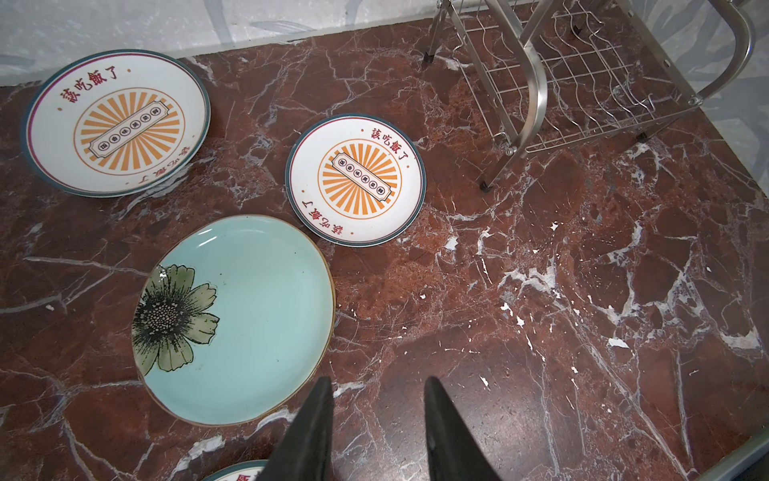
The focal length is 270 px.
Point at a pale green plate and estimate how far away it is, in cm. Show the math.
Location: (241, 321)
Opposite edges: (175, 246), (291, 396)
Size in the image = sqrt((291 - 175)**2 + (396 - 246)**2) = 190 px
Physical size ~ 19.5 cm
Depth = focal length * physical size / size in the image = 270 * 19.5 / 190 = 27.7 cm
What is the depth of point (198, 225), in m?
0.325
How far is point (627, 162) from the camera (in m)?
0.439
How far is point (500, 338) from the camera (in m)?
0.330
